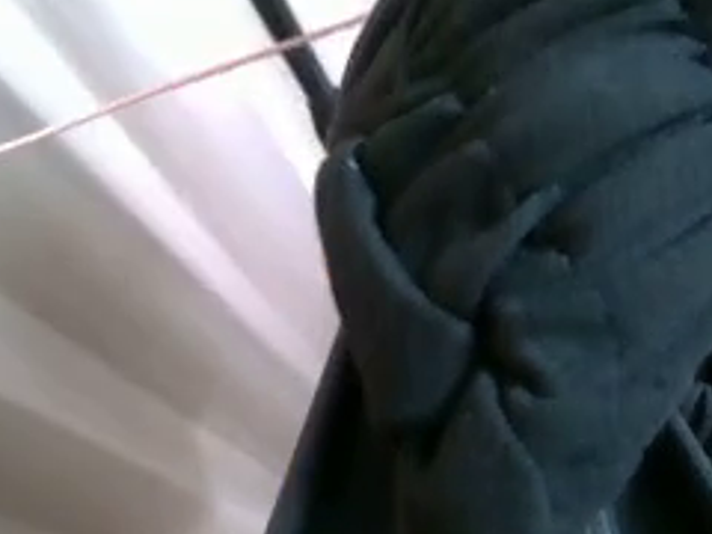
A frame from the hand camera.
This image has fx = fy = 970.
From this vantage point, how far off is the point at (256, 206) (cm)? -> 114.8 centimetres
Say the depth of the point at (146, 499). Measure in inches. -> 40.9 inches
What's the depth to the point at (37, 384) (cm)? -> 88.3 centimetres
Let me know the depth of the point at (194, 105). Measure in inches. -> 40.0 inches
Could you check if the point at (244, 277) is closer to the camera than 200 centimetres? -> yes
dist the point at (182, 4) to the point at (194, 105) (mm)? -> 102 millimetres
